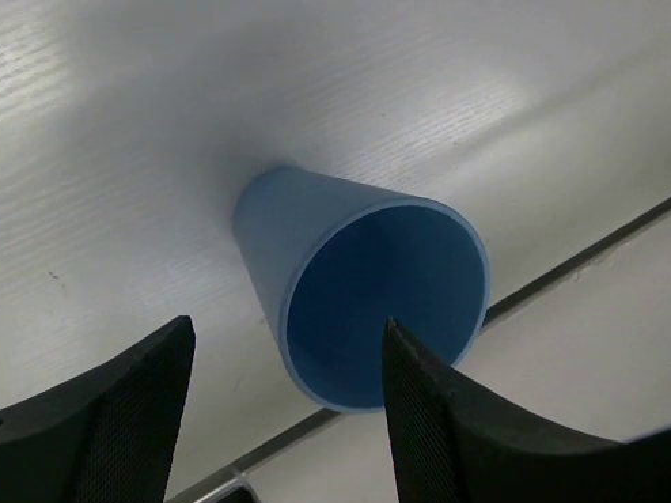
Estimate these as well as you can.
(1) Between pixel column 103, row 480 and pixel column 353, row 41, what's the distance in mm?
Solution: 258 mm.
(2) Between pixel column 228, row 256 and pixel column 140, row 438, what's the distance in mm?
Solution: 203 mm.
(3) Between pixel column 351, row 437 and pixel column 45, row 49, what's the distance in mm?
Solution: 297 mm.
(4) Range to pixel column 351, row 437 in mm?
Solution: 374 mm.
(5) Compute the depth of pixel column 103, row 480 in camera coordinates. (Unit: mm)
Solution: 82 mm.
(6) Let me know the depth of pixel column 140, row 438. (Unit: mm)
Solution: 100 mm.
